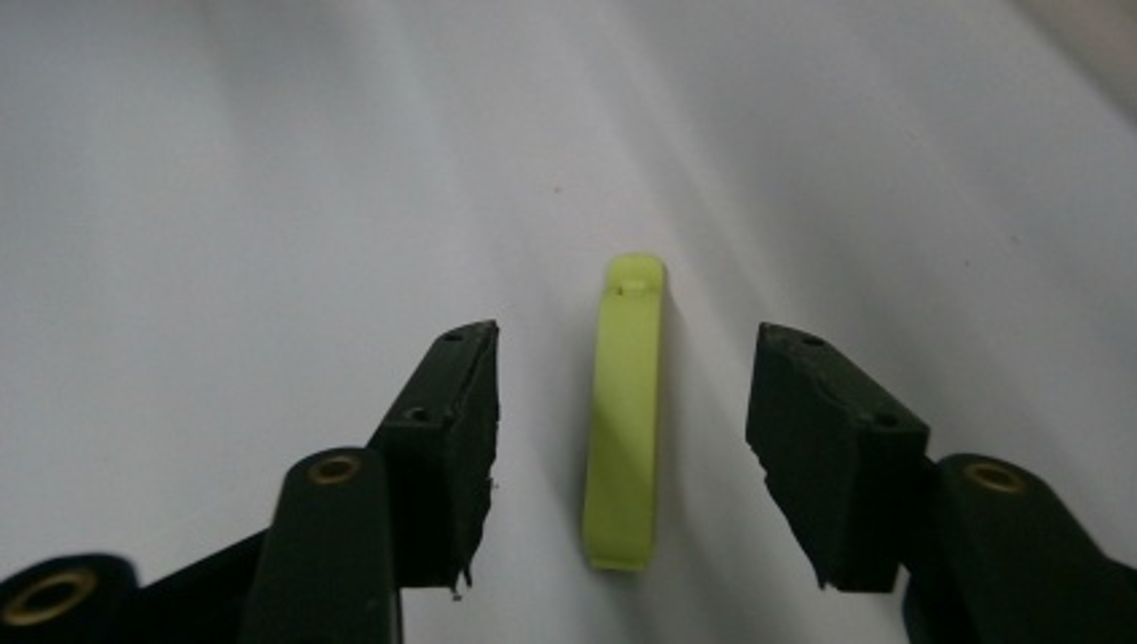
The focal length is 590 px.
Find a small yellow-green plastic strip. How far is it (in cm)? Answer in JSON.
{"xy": [623, 403], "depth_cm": 12.4}
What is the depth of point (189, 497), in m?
0.135
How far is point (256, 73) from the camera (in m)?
0.180
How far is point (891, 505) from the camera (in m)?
0.067
